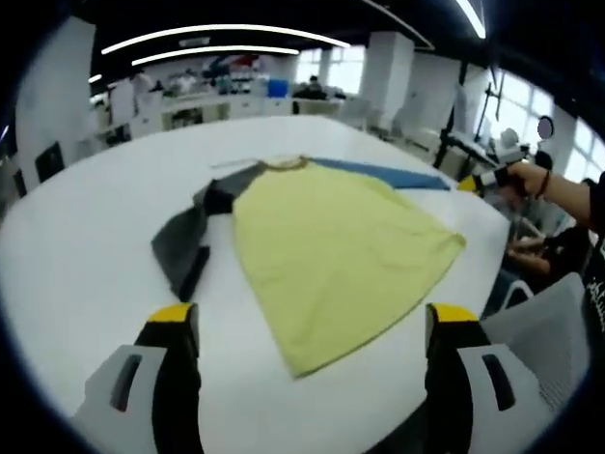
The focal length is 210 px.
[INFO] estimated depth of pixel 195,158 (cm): 49.4
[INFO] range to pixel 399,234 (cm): 31.5
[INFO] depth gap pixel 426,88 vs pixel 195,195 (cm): 287.6
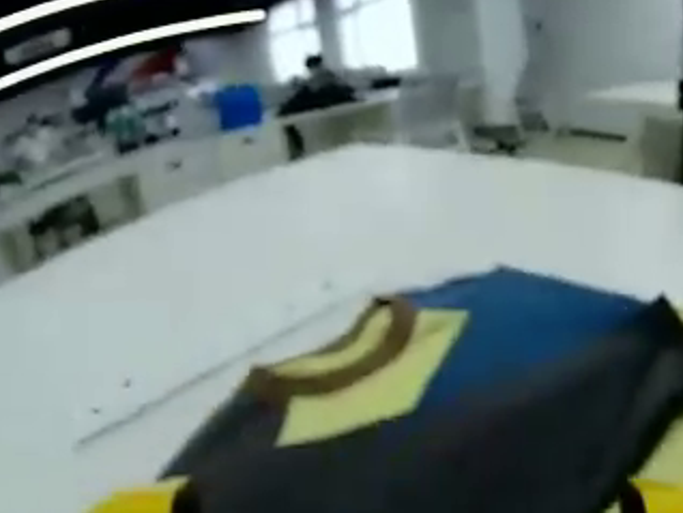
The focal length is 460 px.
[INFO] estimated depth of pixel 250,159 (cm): 230.1
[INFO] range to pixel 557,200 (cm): 51.7
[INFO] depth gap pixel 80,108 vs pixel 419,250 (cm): 456.6
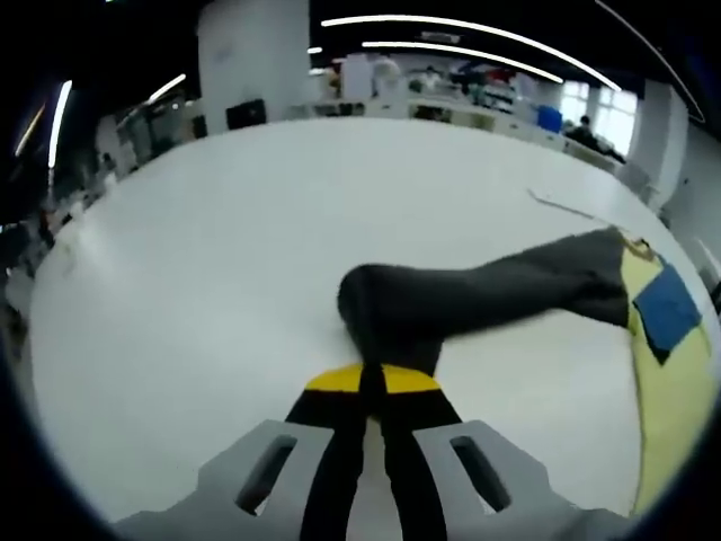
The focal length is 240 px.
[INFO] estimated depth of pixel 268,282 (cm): 17.4
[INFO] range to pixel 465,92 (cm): 422.7
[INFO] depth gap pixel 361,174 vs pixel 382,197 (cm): 5.9
